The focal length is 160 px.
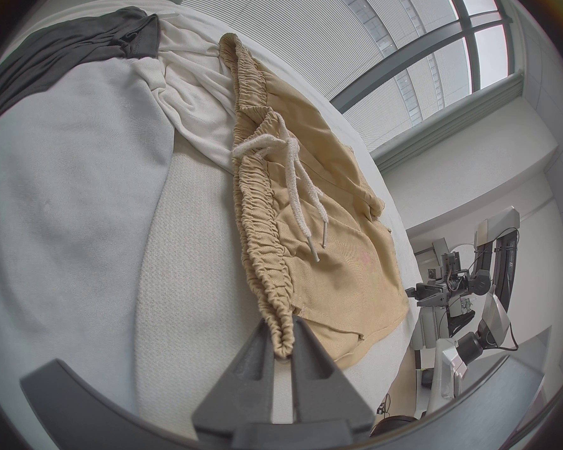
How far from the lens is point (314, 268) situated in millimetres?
131

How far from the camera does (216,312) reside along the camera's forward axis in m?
0.08

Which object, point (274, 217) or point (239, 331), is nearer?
point (239, 331)

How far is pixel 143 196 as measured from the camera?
72mm

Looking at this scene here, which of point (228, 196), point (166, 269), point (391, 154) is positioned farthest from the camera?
point (391, 154)

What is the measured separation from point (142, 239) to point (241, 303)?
0.07 meters

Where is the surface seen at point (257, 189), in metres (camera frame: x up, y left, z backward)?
(0.025, 0.016, -0.113)

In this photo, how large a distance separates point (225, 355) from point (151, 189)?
0.10m

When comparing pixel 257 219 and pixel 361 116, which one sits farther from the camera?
pixel 361 116

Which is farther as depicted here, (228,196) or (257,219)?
(228,196)

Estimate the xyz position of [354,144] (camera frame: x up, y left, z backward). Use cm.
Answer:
(39.6, -35.9, -71.9)

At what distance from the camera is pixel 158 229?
0.259 ft

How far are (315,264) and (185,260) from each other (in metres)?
0.10

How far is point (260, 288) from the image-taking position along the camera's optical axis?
0.08m

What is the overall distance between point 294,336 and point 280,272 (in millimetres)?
37

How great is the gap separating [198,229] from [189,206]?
1.7cm

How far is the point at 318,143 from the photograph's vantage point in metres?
0.17

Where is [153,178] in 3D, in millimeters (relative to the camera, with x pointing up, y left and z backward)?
(28, 76, -80)

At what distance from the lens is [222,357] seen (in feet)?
0.23

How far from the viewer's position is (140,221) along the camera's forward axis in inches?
2.68

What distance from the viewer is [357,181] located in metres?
0.22

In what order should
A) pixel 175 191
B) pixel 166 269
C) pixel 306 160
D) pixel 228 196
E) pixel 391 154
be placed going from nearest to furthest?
pixel 166 269 < pixel 175 191 < pixel 228 196 < pixel 306 160 < pixel 391 154
